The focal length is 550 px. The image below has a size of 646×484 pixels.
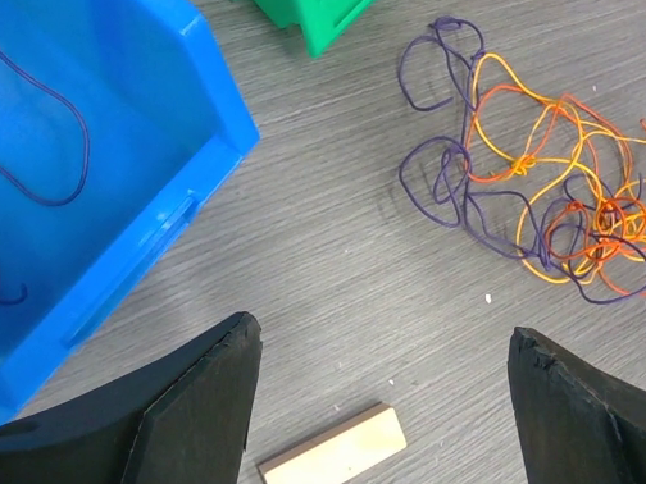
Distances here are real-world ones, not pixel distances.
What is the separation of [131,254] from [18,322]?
7.5cm

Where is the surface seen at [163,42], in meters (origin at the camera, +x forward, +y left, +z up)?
(0.194, 0.052, 0.066)

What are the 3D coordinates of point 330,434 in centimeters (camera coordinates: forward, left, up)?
(28.8, -0.4, -10.1)

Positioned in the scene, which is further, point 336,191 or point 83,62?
point 336,191

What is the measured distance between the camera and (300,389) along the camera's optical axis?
295 mm

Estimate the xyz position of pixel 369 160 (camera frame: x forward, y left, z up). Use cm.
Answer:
(31.8, -2.8, 4.6)

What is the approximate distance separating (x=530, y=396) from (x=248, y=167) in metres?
0.212

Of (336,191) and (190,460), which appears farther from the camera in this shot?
(336,191)

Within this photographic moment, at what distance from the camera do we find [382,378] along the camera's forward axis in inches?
12.15

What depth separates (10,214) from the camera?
0.264 m

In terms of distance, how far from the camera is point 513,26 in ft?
1.171

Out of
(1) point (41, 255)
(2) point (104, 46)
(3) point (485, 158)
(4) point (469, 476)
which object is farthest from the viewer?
(3) point (485, 158)

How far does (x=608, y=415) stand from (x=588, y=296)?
0.311 m

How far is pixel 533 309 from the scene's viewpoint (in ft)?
1.121

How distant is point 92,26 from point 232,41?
91 millimetres

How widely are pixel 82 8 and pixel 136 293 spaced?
0.126m

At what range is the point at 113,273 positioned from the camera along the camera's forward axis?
224 millimetres

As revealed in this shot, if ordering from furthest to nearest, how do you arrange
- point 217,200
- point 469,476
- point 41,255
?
point 469,476 → point 217,200 → point 41,255

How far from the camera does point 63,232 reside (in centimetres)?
26.9

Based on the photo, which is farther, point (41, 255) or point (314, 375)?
point (314, 375)

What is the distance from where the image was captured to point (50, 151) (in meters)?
0.271

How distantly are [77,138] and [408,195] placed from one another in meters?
0.170

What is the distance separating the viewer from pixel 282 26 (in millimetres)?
302
